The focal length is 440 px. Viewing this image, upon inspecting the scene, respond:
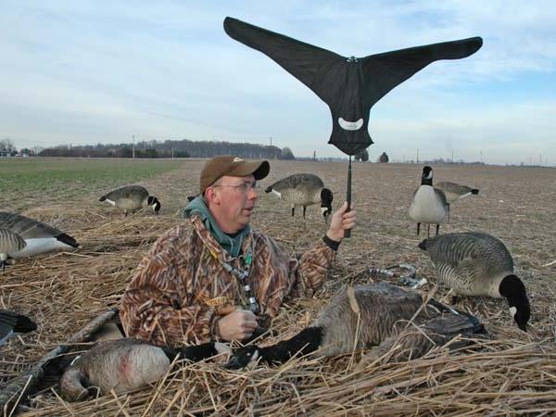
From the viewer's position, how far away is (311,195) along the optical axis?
12.6 meters

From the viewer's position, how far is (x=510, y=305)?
448 centimetres

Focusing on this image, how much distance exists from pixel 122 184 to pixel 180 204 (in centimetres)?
1285

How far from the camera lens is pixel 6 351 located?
12.1ft

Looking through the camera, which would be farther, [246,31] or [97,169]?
[97,169]

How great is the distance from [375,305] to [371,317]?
0.12 metres

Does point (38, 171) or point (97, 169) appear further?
point (97, 169)

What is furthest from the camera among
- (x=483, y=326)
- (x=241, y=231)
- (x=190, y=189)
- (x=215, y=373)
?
(x=190, y=189)

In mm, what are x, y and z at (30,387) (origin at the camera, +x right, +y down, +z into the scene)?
(-1614, 1167, 2863)

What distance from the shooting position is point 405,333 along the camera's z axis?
2789 millimetres

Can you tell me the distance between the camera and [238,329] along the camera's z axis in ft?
10.3

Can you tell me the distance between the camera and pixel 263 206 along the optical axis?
15.7 meters

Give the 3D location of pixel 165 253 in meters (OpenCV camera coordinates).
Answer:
(-0.87, 0.35, 3.40)

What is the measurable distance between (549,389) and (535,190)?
3053 centimetres

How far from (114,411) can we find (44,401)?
24.7 inches

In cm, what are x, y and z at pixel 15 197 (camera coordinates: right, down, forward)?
(-999, -41, 1672)

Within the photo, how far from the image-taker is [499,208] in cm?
1745

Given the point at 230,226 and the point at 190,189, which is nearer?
the point at 230,226

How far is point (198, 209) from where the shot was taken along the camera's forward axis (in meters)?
3.47

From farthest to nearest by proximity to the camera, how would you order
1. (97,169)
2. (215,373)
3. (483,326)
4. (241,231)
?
(97,169) > (241,231) > (483,326) > (215,373)

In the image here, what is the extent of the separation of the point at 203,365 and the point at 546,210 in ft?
58.2

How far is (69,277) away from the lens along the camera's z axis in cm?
539

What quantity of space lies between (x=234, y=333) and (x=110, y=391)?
0.89 meters
